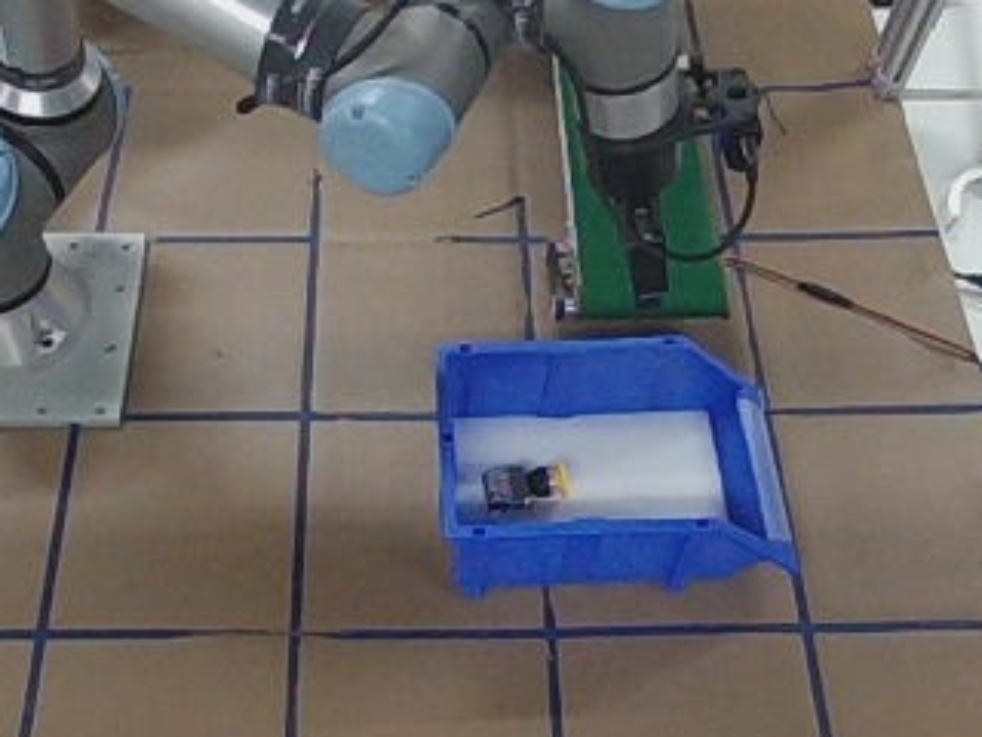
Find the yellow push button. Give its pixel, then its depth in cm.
(504, 486), 107.3 cm
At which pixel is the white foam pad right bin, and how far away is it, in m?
(624, 468), 1.098 m
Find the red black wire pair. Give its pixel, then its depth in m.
(799, 284), 1.263 m
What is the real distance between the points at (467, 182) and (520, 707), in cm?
63.9
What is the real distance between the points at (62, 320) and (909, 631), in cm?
89.4
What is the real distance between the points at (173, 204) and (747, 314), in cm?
66.7
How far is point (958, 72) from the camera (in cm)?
153.3
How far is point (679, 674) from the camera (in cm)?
103.7
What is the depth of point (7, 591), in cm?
108.6
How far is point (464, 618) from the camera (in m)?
1.065
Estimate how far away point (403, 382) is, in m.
1.198
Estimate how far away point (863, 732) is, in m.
1.006
